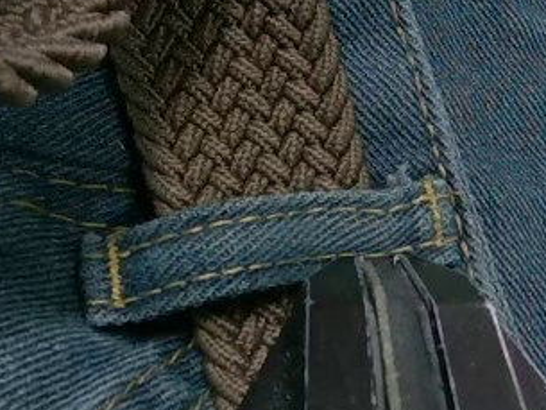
depth to the surface at (264,27) - 101 millimetres
the surface at (285,192) distance from viewpoint - 95 millimetres
measured depth of the surface at (294,192) - 95 millimetres
the surface at (281,233) z distance from camera - 92 millimetres
the surface at (204,278) range from camera - 90 millimetres
nearest to cam (the surface at (482,199)|the surface at (494,373)) - The surface at (494,373)
